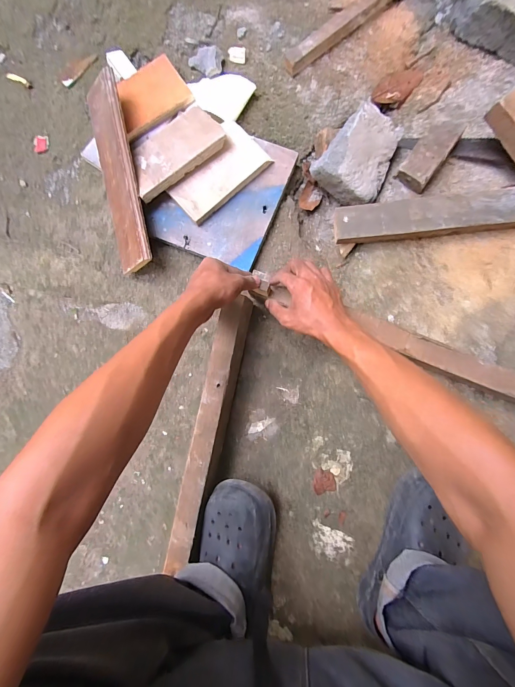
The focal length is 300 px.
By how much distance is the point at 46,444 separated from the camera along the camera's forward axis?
214 millimetres

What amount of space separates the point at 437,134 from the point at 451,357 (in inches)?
14.79

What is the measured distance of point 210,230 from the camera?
0.56 m

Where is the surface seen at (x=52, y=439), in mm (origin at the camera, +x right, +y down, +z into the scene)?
(-146, 69, 216)

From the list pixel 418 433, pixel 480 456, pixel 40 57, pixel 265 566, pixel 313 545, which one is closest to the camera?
pixel 480 456

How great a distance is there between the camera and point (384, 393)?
30.3 centimetres

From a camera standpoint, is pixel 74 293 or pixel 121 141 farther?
pixel 74 293

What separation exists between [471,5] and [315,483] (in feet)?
2.78

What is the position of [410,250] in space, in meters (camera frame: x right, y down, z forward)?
(0.275, -0.167, 0.545)

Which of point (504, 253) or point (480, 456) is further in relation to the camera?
point (504, 253)

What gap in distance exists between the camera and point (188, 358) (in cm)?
56.8

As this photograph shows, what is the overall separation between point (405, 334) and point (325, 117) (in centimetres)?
45.6

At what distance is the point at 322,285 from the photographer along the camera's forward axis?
1.400ft

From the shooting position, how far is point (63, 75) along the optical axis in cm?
64.8

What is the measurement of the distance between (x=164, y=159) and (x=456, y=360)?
0.60 meters

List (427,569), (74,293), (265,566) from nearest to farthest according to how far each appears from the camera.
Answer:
1. (427,569)
2. (265,566)
3. (74,293)

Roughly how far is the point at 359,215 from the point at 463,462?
425 mm

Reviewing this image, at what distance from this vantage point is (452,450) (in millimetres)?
237

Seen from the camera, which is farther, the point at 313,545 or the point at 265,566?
the point at 313,545

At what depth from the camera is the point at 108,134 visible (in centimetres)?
54.9

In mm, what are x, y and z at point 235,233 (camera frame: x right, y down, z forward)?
(-41, -203, 562)

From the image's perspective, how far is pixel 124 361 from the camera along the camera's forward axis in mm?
275

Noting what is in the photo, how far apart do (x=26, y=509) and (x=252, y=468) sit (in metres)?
0.40
